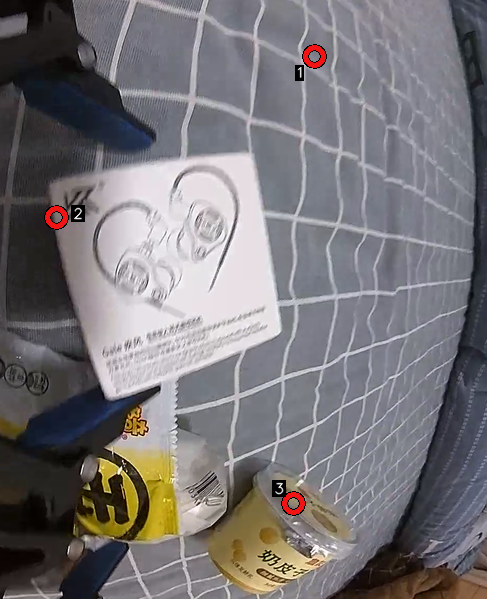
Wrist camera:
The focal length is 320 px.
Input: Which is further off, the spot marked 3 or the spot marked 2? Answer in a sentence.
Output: Of the spot marked 3 and the spot marked 2, the one sitting further away is the spot marked 3.
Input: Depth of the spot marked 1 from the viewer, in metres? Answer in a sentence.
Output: The distance from the camera to the spot marked 1 is 0.159 meters.
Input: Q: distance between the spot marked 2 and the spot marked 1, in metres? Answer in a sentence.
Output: The spot marked 2 and the spot marked 1 sit about 0.187 meters from each other.
